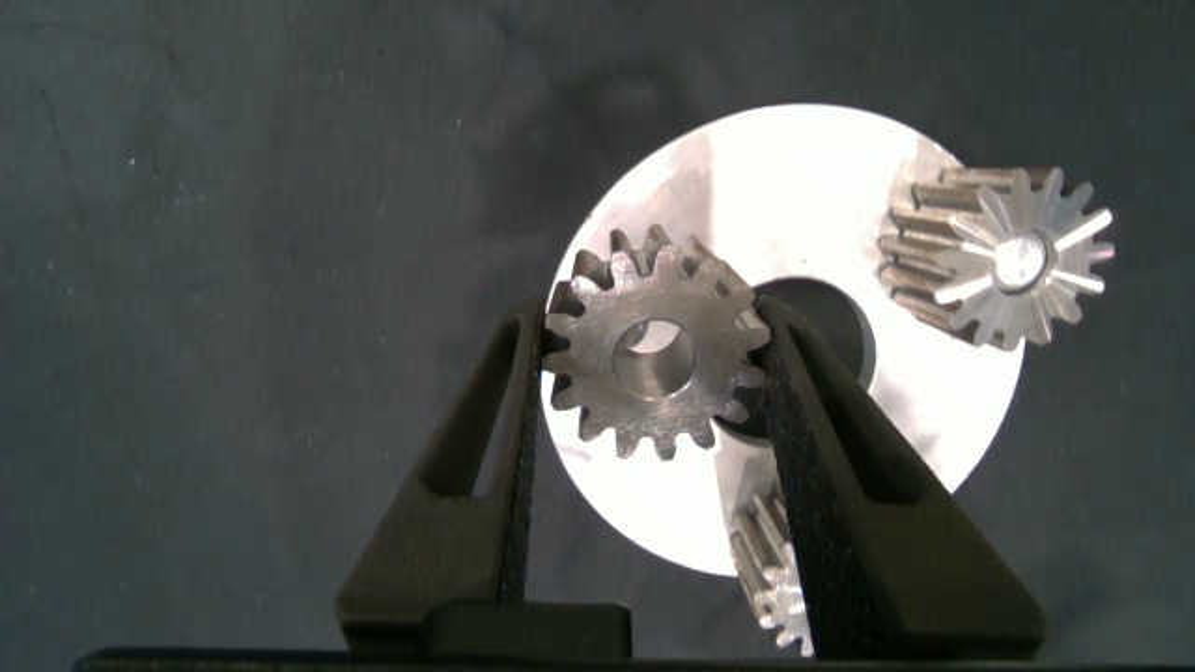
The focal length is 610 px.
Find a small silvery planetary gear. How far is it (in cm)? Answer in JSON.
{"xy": [994, 251], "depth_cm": 13.7}
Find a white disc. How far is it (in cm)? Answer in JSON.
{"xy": [781, 180], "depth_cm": 15.5}
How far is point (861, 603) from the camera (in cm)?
7.0
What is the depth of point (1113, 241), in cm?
17.2
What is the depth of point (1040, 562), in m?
0.201
